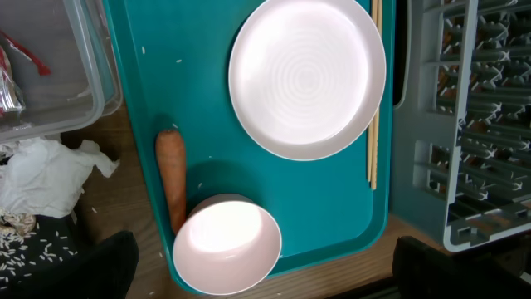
how much distance between gripper fingers and the bowl at (227, 245)
Reply in plain English.

Straight-line range from the fingertips to the bowl at (227, 245): 26.0 centimetres.

